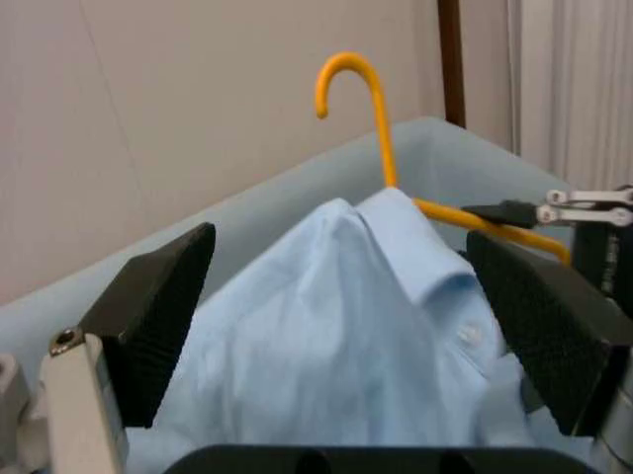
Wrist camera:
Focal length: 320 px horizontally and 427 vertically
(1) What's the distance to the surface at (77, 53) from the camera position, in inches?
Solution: The depth is 22.2 inches.
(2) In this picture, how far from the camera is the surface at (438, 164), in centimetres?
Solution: Depth: 71.9 centimetres.
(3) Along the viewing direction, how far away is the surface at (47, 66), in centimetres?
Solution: Depth: 54.8 centimetres.
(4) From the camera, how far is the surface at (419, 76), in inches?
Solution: Maybe 34.5 inches.
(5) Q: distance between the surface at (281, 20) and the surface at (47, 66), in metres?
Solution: roughly 0.431 metres
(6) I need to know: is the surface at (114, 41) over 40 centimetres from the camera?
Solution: Yes.
